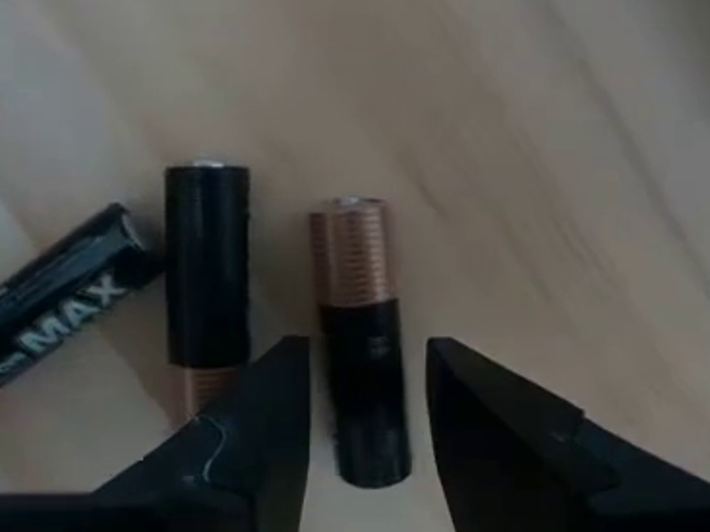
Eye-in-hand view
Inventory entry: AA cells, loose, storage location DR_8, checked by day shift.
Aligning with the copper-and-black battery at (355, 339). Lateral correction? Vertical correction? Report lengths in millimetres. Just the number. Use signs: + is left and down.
+2, -4
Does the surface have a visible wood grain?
Yes, it does.
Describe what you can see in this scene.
Three cylindrical batteries lie on a pale wooden surface, two with black and copper colouring and one mostly black with white lettering at the left edge. Two dark gripper fingers reach in from the bottom, on either side of one of the batteries.
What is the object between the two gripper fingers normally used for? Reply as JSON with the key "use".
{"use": "supplying electrical power to small devices"}
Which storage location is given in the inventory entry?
DR_8
